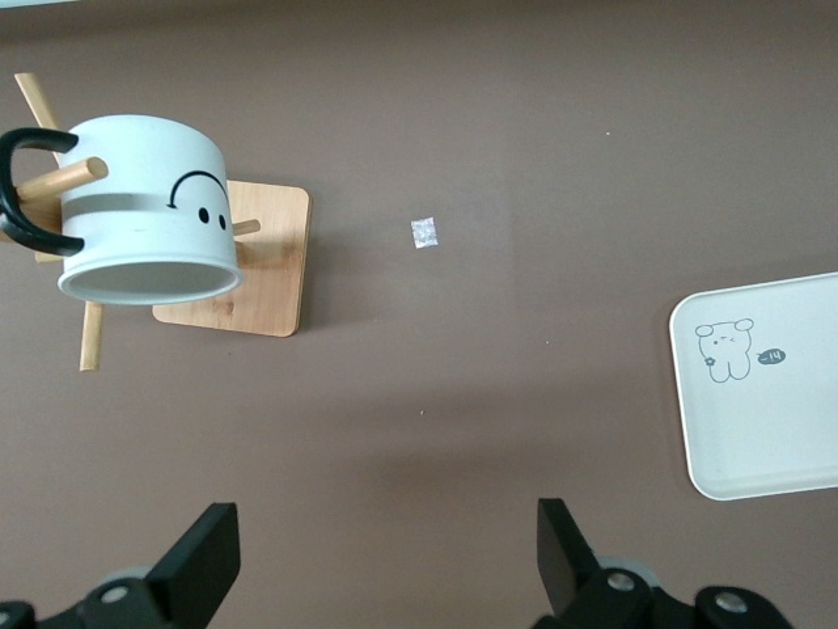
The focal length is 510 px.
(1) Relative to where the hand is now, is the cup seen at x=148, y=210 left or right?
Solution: left
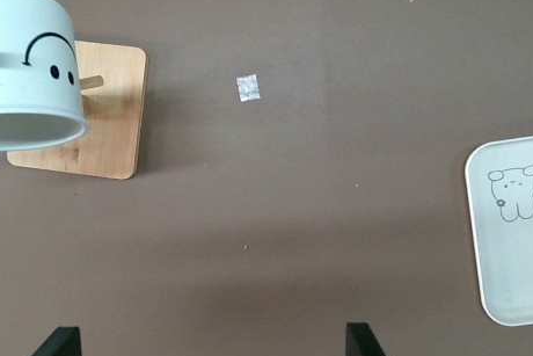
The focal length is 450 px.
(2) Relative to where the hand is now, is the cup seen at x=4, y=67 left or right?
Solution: left
